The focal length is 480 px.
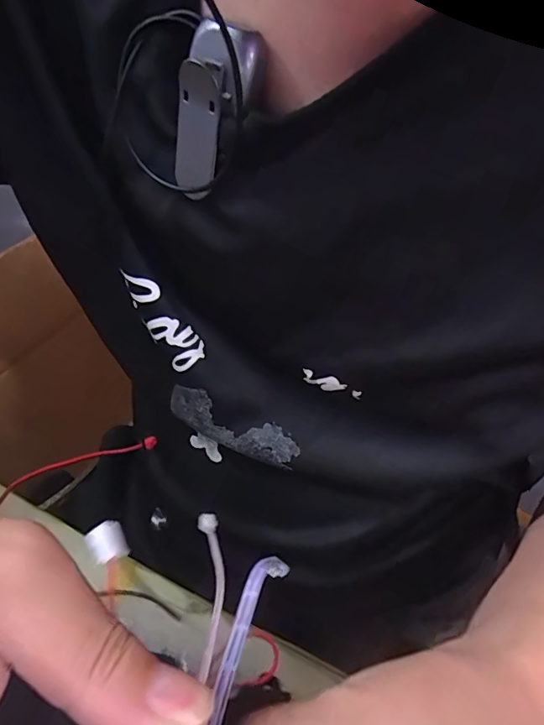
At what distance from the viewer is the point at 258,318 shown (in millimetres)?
220

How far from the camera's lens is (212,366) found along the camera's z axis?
24.3cm

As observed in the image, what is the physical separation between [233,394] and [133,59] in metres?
0.148

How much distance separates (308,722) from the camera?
137mm

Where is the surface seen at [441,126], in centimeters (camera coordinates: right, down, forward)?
(5.7, -7.9, 16.2)

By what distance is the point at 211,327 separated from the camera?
23.3 centimetres

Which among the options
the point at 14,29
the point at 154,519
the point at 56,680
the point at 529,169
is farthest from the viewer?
the point at 154,519

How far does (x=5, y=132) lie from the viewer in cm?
20.8

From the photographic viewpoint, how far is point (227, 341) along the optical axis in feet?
0.771

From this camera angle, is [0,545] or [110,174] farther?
[110,174]

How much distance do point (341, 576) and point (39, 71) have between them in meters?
0.306

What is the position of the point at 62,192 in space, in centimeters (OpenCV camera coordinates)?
(-9.3, -7.6, 21.5)

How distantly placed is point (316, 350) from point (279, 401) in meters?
0.038

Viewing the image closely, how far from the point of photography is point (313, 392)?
9.37 inches

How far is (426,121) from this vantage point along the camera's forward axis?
6.35 inches

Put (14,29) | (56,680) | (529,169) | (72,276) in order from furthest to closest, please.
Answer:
(72,276) > (14,29) > (529,169) > (56,680)

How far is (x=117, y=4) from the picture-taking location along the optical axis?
0.569 ft

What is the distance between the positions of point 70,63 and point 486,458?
0.813 ft

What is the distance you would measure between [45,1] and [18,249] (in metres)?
0.681

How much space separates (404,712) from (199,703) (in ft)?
0.222

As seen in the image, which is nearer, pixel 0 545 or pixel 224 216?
pixel 0 545

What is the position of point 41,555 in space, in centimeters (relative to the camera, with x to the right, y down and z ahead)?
(-5.5, 4.6, 11.6)

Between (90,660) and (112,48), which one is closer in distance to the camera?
(90,660)
